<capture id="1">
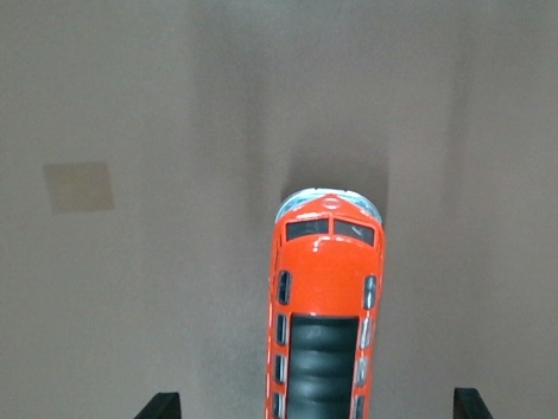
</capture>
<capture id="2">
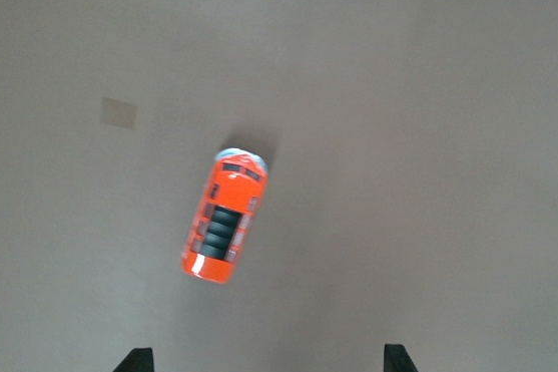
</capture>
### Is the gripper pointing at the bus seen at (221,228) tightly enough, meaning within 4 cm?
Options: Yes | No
No

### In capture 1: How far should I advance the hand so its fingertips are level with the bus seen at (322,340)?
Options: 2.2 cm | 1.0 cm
2.2 cm

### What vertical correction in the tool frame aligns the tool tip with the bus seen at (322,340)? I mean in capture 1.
Up 1.4 cm

